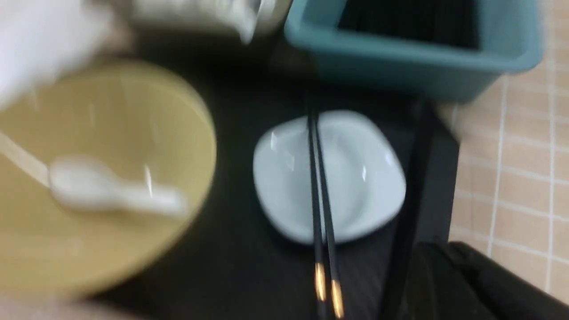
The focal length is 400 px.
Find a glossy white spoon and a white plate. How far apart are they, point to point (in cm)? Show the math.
Glossy white spoon: pixel (87, 188), depth ≈ 35.6 cm
White plate: pixel (364, 171), depth ≈ 38.9 cm
Difference across the image ≈ 25.0 cm
Depth difference = 38.9 − 35.6 = 3.3 cm
Distance = √(difference across the image² + depth difference²) = √(25.0² + 3.3²) = 25.2 cm
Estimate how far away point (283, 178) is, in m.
0.380
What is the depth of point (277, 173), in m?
0.377
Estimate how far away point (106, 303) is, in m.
0.341
